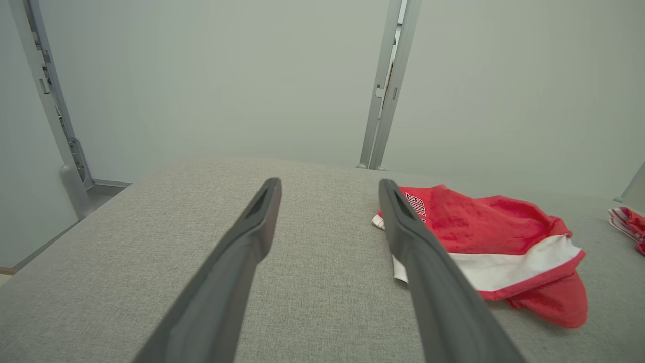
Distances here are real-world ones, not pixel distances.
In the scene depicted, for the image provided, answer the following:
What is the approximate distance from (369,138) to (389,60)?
240 mm

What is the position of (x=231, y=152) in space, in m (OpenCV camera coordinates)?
(-0.311, -0.072, 0.843)

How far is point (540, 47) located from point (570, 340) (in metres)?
0.80

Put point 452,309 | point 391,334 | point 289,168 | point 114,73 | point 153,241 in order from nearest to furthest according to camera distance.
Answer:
point 452,309 < point 391,334 < point 153,241 < point 289,168 < point 114,73

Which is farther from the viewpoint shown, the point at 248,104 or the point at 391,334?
the point at 248,104

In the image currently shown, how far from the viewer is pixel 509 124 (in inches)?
30.69

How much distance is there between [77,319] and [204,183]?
23.2 cm

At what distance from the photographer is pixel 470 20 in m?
0.66

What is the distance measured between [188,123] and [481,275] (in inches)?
33.89

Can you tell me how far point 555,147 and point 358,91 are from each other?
70.7cm

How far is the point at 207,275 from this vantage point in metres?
0.07

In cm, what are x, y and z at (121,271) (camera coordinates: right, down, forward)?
(-20.5, 10.1, 24.4)

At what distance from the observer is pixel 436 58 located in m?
0.70

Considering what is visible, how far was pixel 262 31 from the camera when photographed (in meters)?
0.68

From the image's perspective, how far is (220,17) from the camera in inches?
26.22

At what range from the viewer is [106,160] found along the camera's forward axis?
0.86 meters

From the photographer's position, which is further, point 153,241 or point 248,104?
point 248,104

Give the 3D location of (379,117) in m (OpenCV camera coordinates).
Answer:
(0.184, -0.180, 0.785)

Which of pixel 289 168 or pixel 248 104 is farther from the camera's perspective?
pixel 248 104

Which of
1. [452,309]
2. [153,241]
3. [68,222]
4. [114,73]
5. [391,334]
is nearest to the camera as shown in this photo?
[452,309]

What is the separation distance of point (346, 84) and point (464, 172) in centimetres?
51.4

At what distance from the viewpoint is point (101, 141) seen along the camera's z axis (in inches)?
32.62

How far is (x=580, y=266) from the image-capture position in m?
0.31
